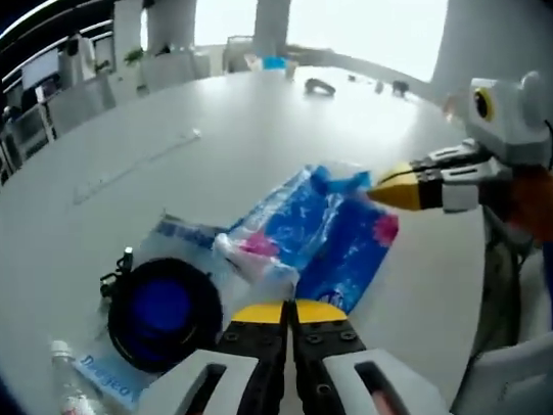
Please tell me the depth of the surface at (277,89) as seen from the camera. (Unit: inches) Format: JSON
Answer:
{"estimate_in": 29.0}
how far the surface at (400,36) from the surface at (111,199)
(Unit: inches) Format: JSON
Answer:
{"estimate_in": 95.2}
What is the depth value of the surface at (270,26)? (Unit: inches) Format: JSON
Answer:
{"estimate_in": 82.4}
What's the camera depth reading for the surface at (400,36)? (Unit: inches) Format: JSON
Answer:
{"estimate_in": 52.4}
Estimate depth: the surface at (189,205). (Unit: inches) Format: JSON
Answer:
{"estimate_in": 11.0}
